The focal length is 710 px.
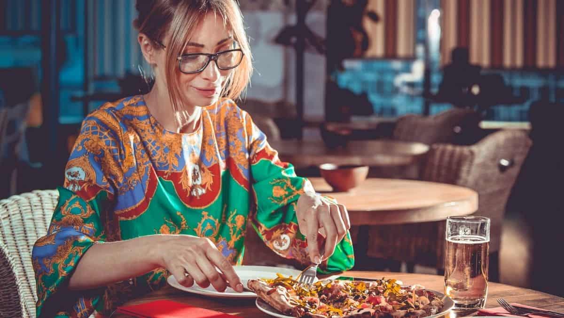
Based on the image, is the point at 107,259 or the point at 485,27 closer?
the point at 107,259

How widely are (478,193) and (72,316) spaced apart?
7.32 feet

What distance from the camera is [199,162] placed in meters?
1.56

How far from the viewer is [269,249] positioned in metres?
2.33

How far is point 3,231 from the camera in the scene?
57.1 inches

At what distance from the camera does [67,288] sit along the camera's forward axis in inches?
46.2

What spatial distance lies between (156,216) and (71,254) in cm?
31

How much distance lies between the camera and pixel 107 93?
613 cm

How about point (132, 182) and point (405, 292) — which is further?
point (132, 182)

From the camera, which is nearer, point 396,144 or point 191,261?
point 191,261

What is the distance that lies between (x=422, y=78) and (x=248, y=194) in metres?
8.47

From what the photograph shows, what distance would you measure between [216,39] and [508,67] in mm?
8227

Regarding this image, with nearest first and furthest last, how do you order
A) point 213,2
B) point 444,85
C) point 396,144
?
point 213,2 < point 396,144 < point 444,85

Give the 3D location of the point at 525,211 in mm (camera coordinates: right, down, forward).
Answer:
(2036, 436, 5938)

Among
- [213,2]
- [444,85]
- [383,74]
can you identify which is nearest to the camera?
[213,2]

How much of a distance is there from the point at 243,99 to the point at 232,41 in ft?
1.45

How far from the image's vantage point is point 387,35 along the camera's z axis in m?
8.73

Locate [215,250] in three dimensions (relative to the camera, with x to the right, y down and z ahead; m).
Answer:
(-0.10, 0.13, 1.04)

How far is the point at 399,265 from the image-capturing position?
335cm

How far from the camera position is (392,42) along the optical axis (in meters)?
8.73

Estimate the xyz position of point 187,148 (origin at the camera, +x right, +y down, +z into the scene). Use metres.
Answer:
(-0.20, -0.02, 1.53)

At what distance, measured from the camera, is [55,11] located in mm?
4168

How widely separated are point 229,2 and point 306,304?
0.71 metres
